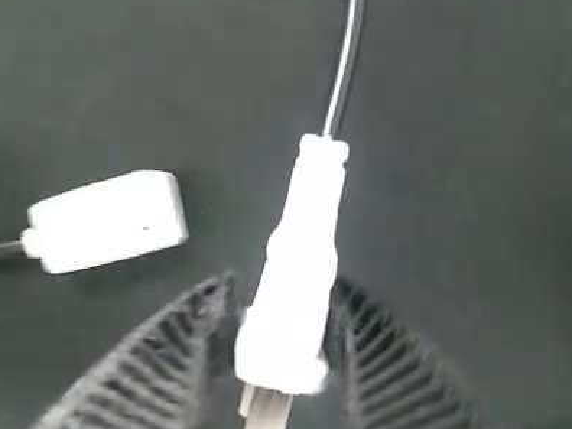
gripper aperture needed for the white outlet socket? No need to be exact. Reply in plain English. Close to 1 inch.
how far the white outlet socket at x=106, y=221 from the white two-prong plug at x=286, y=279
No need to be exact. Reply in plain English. About 6 inches, straight-line.
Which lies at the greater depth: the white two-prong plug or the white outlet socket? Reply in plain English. The white outlet socket is the farther one.
